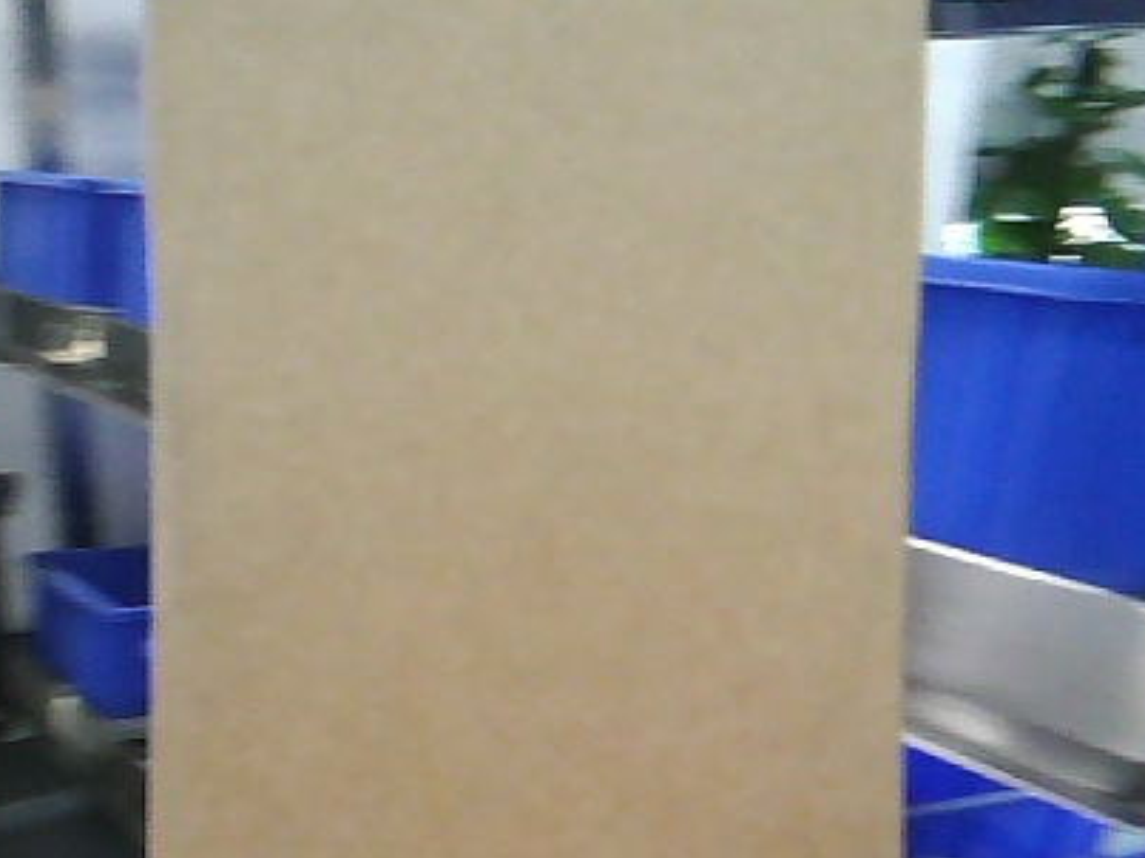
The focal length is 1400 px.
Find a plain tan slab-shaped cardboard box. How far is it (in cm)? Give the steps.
Position in the image: (538, 328)
Opposite edges: (160, 676), (896, 676)
Size in the image = 896 - 160 = 736 px
Real size ~ 4.6 cm
Depth = focal length * real size / size in the image = 1400 * 4.6 / 736 = 8.7 cm
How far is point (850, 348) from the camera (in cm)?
8.6
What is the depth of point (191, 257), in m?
0.084
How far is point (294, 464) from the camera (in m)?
0.085
